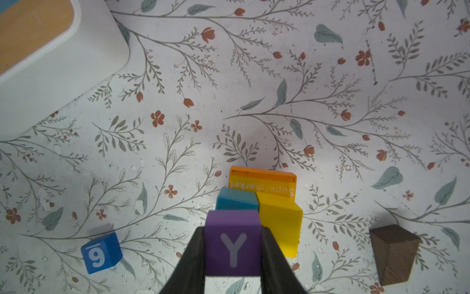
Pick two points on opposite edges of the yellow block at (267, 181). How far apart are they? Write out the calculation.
True span ~ 5.7 cm
Endpoints: (230, 173), (295, 187)
Span in pixels = sqrt((295 - 230)**2 + (187 - 173)**2) = 66 px
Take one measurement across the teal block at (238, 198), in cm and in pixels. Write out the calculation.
True span ~ 2.9 cm
Endpoints: (217, 198), (257, 199)
Span in pixels = sqrt((257 - 217)**2 + (199 - 198)**2) = 40 px
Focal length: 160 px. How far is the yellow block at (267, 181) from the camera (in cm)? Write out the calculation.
Depth = focal length * true span / span in pixels = 160 * 5.7 / 66 = 13.8 cm
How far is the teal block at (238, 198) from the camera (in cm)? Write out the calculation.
Depth = focal length * true span / span in pixels = 160 * 2.9 / 40 = 11.6 cm
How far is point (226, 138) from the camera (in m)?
0.185
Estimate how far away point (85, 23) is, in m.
0.133
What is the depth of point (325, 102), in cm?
18.0
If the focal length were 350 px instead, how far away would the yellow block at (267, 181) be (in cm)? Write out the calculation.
Depth = focal length * true span / span in pixels = 350 * 5.7 / 66 = 30.2 cm
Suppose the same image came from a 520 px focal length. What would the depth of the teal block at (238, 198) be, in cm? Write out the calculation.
Depth = focal length * true span / span in pixels = 520 * 2.9 / 40 = 37.7 cm
